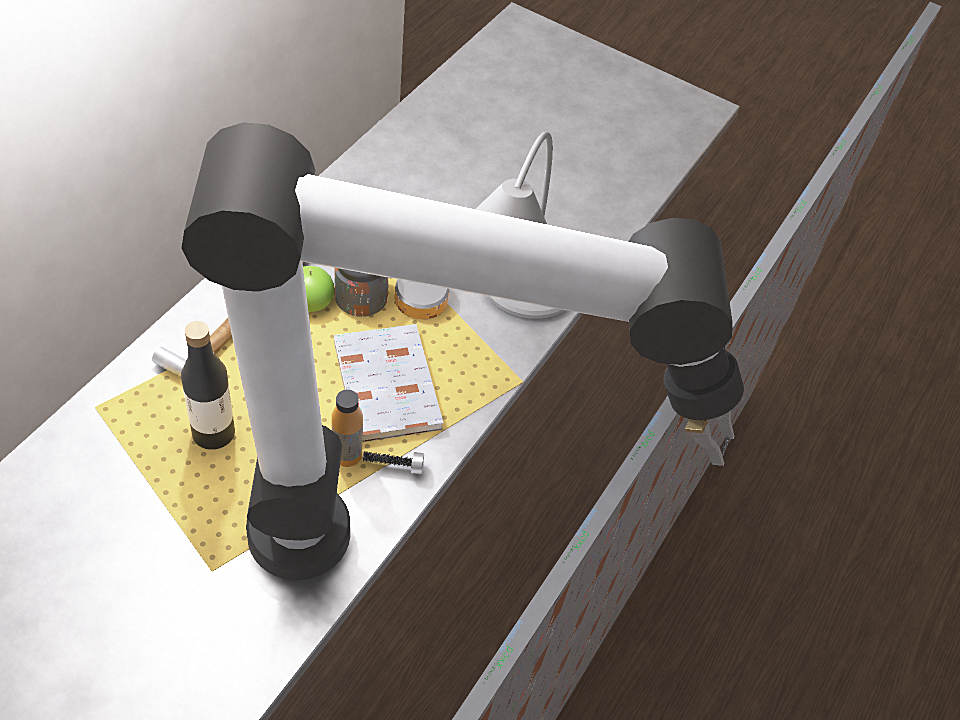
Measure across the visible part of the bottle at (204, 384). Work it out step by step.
Physical span: about 5.6 cm
Endpoints: (183, 388), (227, 381)
Apparent span = sqrt((227 - 183)^2 + (388 - 381)^2) = 45 px
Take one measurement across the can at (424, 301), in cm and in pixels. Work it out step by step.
Physical span: about 8.1 cm
Endpoints: (395, 296), (446, 306)
Apparent span = sqrt((446 - 395)^2 + (306 - 296)^2) = 52 px
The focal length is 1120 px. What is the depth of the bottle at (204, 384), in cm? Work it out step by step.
Depth = focal length * physical span / apparent span = 1120 * 5.6 / 45 = 139.4 cm
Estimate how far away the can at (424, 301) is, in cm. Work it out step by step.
Depth = focal length * physical span / apparent span = 1120 * 8.1 / 52 = 174.5 cm
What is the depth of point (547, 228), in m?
1.102
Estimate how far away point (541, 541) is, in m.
2.418
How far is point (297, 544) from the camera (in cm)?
145.2
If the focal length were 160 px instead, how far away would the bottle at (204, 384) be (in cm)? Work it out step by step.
Depth = focal length * physical span / apparent span = 160 * 5.6 / 45 = 19.9 cm
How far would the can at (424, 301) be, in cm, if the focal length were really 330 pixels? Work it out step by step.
Depth = focal length * physical span / apparent span = 330 * 8.1 / 52 = 51.4 cm
